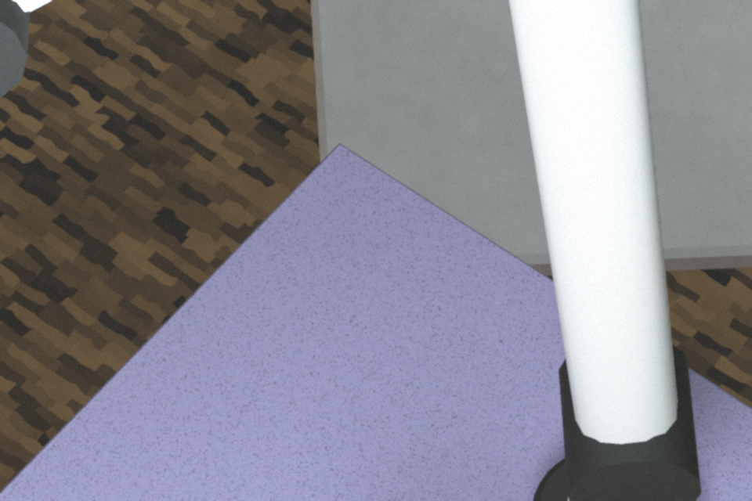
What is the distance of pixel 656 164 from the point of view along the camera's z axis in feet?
7.283

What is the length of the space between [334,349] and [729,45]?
2.539 ft

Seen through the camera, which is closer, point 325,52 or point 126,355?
point 325,52

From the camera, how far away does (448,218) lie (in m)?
1.681

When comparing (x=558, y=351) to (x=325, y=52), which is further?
(x=325, y=52)

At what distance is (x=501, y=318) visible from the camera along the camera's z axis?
64.60 inches

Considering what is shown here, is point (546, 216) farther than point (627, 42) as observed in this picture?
Yes

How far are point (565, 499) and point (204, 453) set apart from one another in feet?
0.711

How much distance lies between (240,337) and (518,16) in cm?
54.7

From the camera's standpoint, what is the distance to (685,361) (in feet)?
4.771

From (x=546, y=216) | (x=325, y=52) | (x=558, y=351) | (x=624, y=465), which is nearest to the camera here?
(x=546, y=216)

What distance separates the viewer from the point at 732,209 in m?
2.196

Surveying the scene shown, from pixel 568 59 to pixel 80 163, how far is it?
1691 millimetres

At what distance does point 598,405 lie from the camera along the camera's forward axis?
4.519ft

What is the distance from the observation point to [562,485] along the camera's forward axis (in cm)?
153.8

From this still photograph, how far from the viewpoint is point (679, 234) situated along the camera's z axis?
218.2 centimetres

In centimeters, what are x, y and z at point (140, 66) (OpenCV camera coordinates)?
(-24.8, -19.4, 284.4)

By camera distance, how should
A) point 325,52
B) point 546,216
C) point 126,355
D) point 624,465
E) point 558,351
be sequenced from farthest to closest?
1. point 126,355
2. point 325,52
3. point 558,351
4. point 624,465
5. point 546,216

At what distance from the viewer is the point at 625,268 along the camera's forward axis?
1.265 m

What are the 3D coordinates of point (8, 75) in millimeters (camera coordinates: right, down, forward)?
(-146, -69, 1067)

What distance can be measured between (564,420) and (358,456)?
0.182 metres

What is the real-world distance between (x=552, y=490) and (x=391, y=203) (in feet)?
0.792

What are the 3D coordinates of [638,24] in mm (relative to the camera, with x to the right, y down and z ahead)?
(111, -95, 1138)
